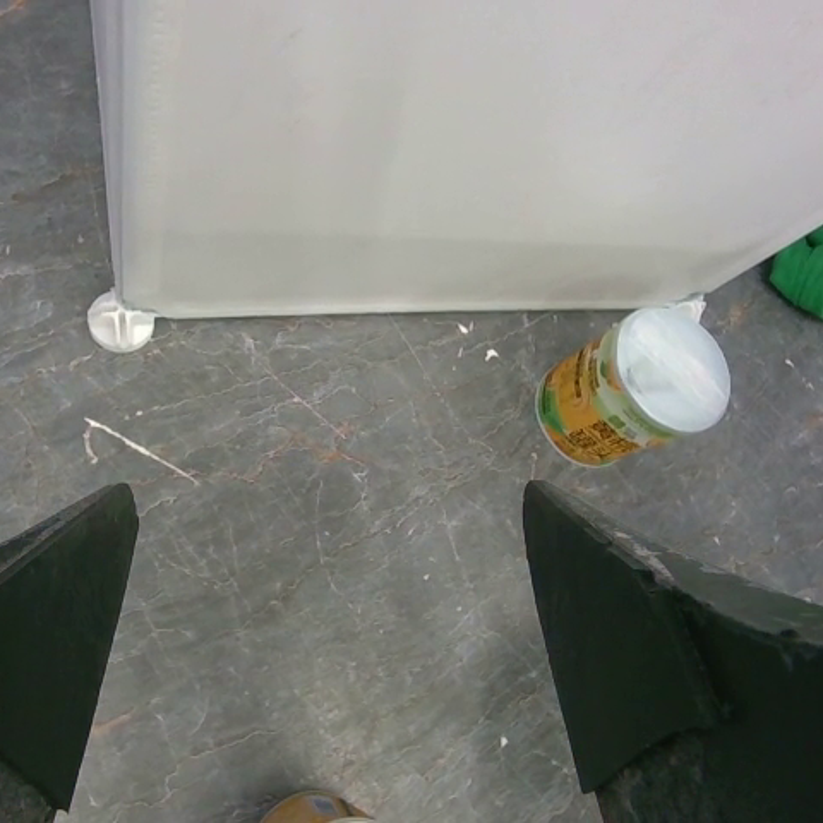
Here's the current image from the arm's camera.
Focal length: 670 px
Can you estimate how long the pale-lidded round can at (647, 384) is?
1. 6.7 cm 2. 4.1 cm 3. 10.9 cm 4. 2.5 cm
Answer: 3
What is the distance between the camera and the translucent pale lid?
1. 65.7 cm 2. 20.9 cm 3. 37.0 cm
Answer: 3
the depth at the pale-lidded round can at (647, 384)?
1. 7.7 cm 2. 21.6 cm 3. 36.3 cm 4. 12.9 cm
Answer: 3
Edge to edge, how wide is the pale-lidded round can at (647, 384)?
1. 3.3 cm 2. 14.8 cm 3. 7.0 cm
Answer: 3
